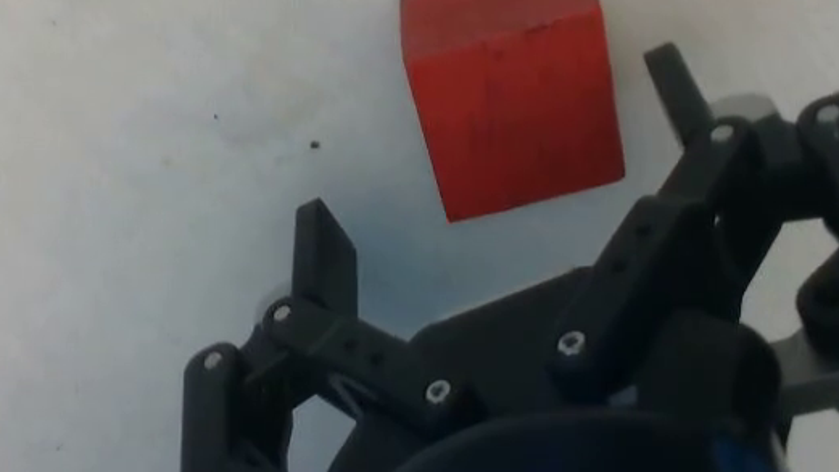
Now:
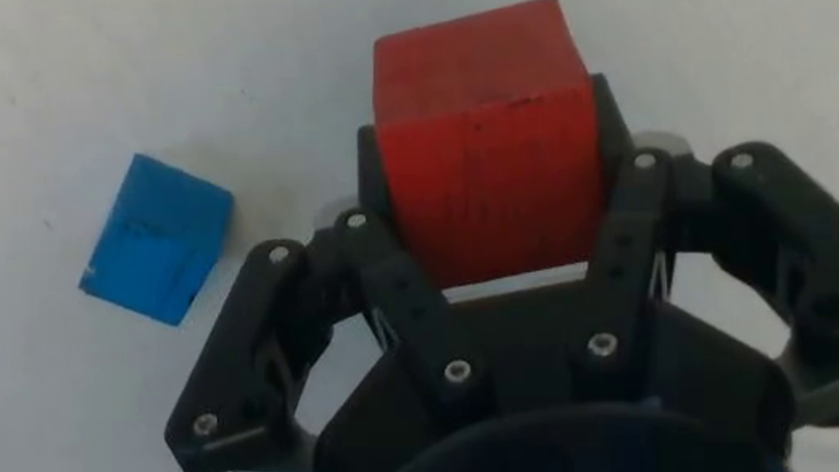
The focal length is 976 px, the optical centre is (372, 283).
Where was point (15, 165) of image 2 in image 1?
out of view
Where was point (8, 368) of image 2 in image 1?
out of view
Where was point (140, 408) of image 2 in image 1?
out of view
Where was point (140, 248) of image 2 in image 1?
out of view
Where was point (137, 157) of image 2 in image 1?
out of view
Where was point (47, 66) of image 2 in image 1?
out of view
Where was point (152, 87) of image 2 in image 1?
out of view
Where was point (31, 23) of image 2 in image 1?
out of view
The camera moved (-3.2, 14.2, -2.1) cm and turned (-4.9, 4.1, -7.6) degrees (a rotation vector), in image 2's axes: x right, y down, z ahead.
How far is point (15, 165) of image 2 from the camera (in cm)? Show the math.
Match in image 1: out of view, so can't triangulate
Depth ≈ 46.1 cm
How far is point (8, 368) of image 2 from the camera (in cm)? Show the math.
Match in image 1: out of view, so can't triangulate
Depth ≈ 55.0 cm
